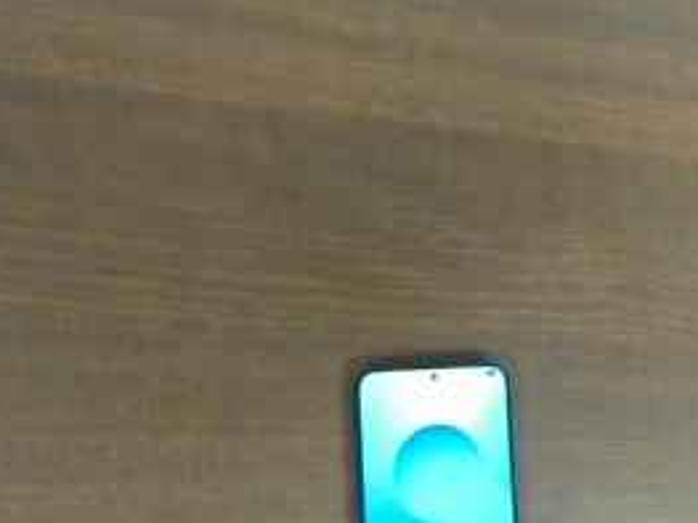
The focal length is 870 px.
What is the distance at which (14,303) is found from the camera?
39.6cm

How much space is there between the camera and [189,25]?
0.430 meters

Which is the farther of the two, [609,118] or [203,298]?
[609,118]

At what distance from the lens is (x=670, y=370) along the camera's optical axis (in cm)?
44.3

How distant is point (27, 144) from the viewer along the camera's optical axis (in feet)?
1.339

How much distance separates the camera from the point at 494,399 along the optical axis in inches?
16.28

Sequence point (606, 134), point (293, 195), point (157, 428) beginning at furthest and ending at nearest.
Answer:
1. point (606, 134)
2. point (293, 195)
3. point (157, 428)

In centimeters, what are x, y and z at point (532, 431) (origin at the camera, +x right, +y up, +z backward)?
(9.3, -8.6, -42.4)

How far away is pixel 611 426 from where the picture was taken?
16.99 inches

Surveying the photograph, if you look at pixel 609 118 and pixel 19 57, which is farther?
pixel 609 118

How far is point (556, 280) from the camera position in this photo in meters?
0.440

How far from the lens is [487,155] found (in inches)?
17.54

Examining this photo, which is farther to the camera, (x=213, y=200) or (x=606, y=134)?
(x=606, y=134)

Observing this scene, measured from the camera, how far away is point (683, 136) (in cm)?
46.9

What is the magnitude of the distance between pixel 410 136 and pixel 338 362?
0.119 m

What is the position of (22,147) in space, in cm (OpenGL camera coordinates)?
(-13.9, 4.9, -40.7)

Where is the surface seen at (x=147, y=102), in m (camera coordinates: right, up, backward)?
(-0.090, 0.073, -0.420)

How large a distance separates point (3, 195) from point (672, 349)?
0.332 metres

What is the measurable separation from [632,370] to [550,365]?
47 millimetres

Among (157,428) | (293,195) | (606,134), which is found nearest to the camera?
(157,428)

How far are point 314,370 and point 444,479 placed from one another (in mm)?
80

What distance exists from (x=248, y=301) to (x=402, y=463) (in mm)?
103

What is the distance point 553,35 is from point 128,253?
247 millimetres
